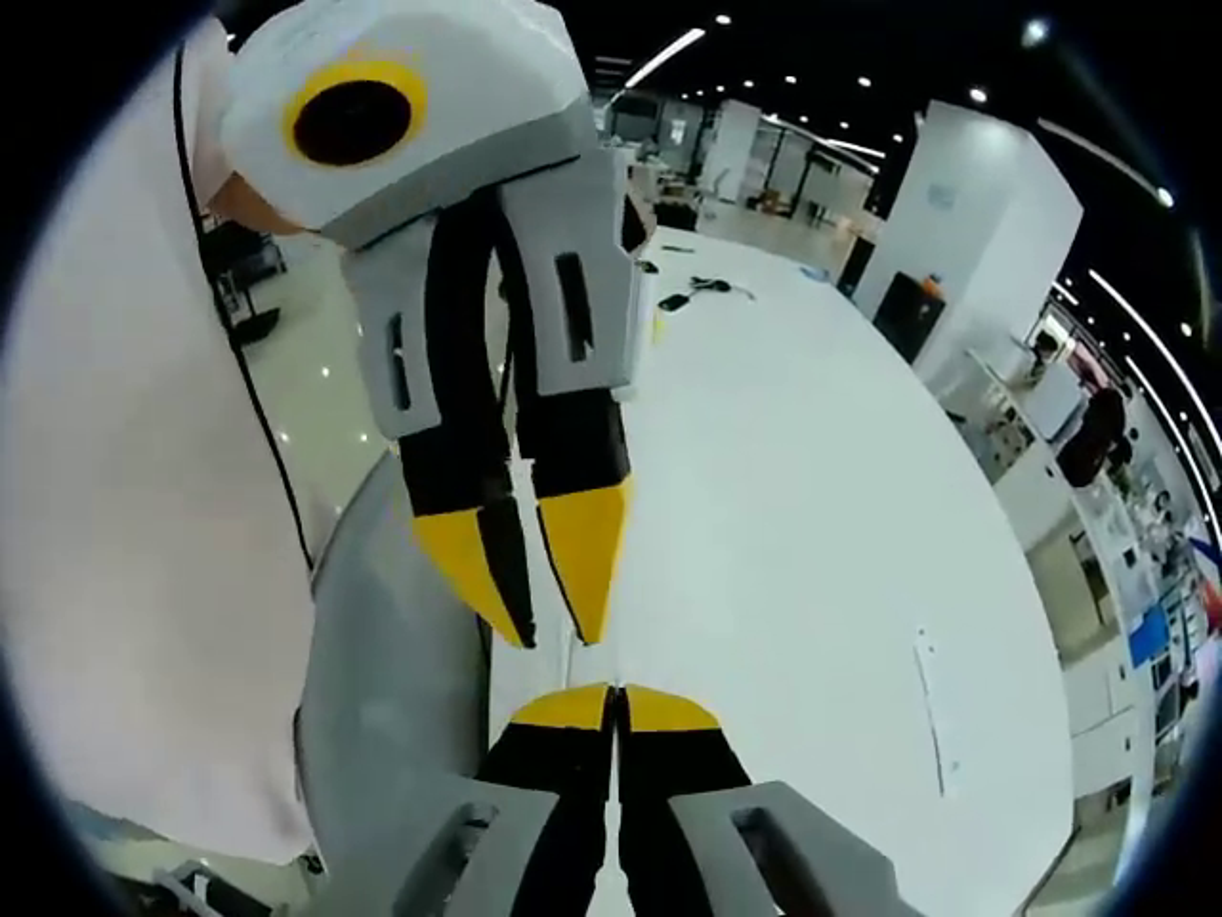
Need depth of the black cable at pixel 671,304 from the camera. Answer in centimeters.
Its depth is about 89.0 cm.
